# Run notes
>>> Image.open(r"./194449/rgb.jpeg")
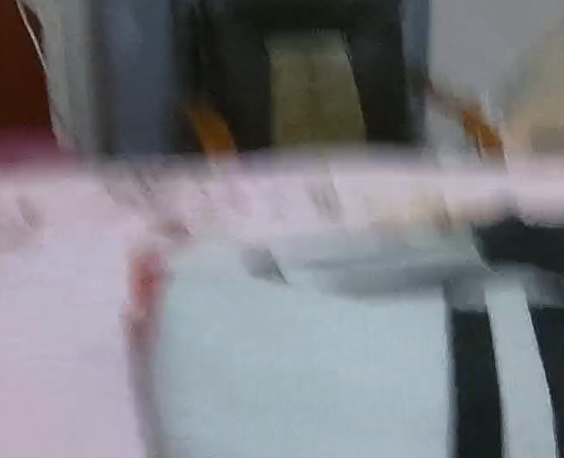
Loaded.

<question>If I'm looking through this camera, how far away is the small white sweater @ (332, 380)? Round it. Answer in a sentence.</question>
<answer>The camera sees the small white sweater @ (332, 380) at a depth of 23 cm.</answer>
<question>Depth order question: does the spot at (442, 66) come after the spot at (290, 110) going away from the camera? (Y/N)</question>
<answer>Y.</answer>
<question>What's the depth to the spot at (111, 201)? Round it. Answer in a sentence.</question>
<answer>Seen from the camera, the spot at (111, 201) lies at a depth of 41 cm.</answer>
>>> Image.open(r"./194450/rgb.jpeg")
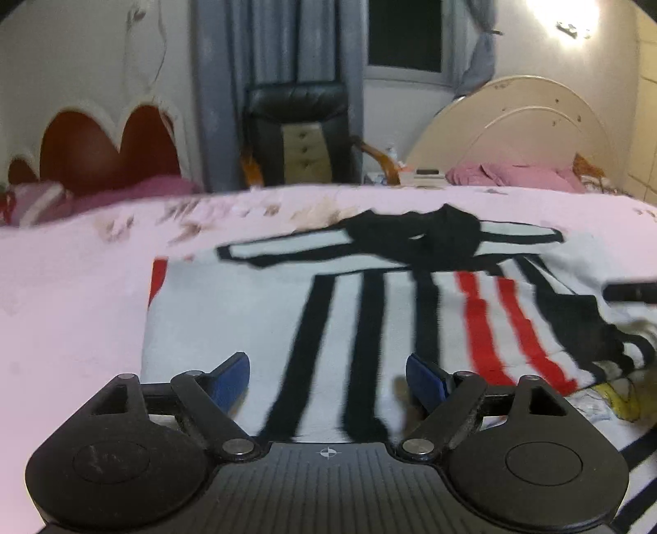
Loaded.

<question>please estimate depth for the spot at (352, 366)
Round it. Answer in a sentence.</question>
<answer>The estimated depth of the spot at (352, 366) from the camera is 17 cm.</answer>
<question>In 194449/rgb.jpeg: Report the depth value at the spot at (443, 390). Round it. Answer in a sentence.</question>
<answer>The depth of the spot at (443, 390) is 22 cm.</answer>
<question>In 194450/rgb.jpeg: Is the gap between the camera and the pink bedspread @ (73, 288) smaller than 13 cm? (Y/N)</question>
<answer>N.</answer>
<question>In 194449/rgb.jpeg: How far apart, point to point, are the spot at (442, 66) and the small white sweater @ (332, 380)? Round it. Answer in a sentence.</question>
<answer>The real-world distance between the spot at (442, 66) and the small white sweater @ (332, 380) is approximately 155 cm.</answer>
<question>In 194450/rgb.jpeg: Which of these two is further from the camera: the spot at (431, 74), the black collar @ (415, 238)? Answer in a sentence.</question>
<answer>From the camera's viewpoint, the farther of the spot at (431, 74) and the black collar @ (415, 238) is the spot at (431, 74).</answer>
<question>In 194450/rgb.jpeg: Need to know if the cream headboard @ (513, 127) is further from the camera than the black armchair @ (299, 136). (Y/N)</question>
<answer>Y.</answer>
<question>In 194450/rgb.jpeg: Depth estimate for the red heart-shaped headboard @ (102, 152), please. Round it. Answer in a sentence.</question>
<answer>From the lens, the red heart-shaped headboard @ (102, 152) is about 119 cm away.</answer>
